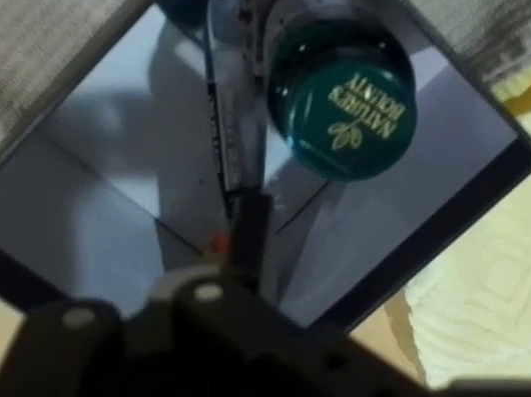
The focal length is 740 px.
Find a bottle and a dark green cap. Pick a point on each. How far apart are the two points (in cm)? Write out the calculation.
Bottle: pixel (338, 62), depth ≈ 21.1 cm
Dark green cap: pixel (347, 120), depth ≈ 21.6 cm
Gap across the image ≈ 1.7 cm
Depth gap = 21.6 − 21.1 = 0.5 cm
Total distance = √(gap across the image² + depth gap²) = √(1.7² + 0.5²) = 1.8 cm
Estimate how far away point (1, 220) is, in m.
0.246
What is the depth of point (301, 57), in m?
0.223
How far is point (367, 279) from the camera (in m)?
0.274
